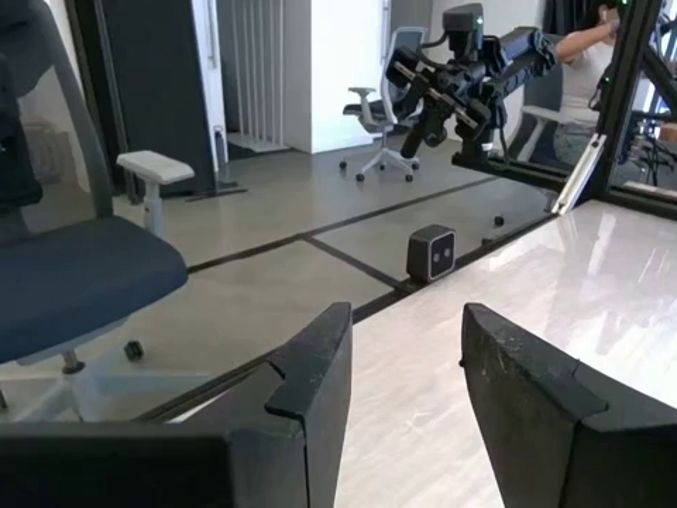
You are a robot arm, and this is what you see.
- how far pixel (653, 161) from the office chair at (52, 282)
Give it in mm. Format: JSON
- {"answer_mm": 2117}
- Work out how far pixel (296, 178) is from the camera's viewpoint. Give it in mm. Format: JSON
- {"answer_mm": 3467}
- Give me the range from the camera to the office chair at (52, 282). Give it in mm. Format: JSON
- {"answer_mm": 1132}
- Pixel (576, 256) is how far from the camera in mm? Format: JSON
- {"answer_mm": 559}
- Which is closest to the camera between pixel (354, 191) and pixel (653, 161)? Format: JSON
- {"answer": "pixel (653, 161)"}
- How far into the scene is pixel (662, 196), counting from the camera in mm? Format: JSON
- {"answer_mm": 731}
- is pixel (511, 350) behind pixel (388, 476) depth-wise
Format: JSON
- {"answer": false}
